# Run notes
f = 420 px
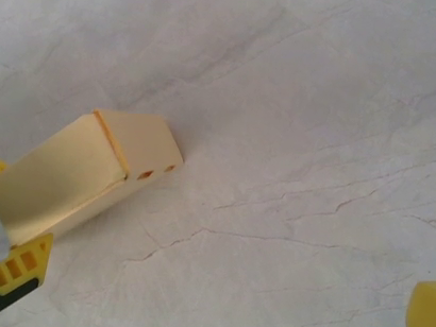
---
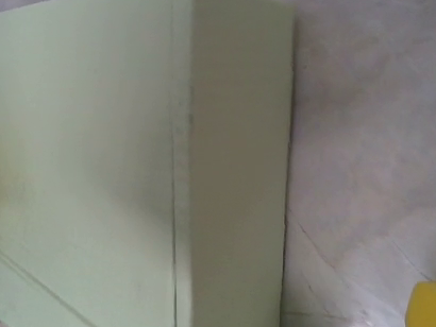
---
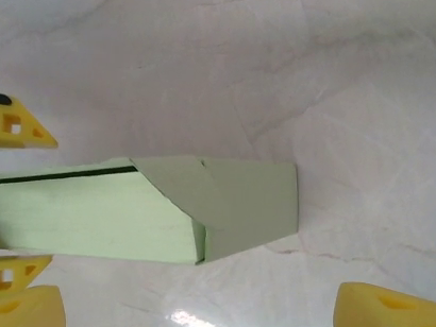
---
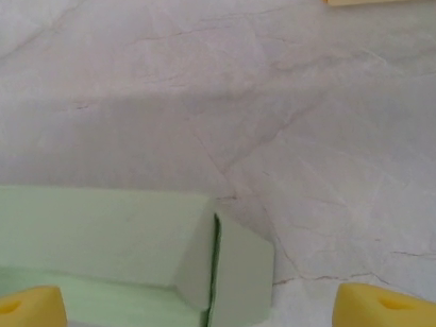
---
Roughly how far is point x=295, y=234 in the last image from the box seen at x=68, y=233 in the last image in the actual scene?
0.136 m

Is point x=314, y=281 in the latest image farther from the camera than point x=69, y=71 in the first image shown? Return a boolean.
false

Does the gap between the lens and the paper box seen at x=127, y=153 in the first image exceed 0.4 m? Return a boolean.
false

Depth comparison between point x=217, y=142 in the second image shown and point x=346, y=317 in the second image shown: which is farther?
point x=346, y=317 in the second image shown

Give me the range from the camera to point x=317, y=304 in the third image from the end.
0.126 m

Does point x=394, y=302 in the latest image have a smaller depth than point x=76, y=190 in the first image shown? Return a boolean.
true

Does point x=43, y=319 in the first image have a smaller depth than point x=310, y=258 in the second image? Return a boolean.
false

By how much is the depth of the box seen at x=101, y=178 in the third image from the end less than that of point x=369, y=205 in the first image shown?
0.148 m

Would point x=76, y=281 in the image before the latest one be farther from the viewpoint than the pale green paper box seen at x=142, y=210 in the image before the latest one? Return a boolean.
true

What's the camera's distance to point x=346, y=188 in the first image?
0.269 m

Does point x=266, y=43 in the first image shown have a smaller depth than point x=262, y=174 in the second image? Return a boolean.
false

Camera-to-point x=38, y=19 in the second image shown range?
0.126 m

